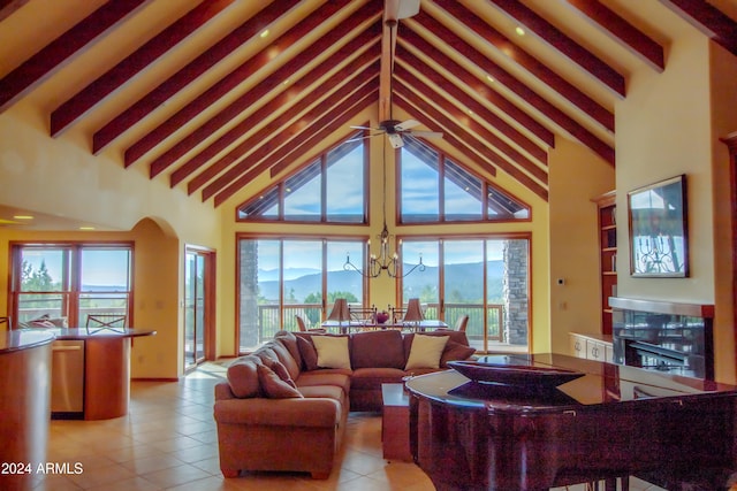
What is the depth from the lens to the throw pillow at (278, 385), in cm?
432.8
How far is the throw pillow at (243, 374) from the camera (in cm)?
432.0
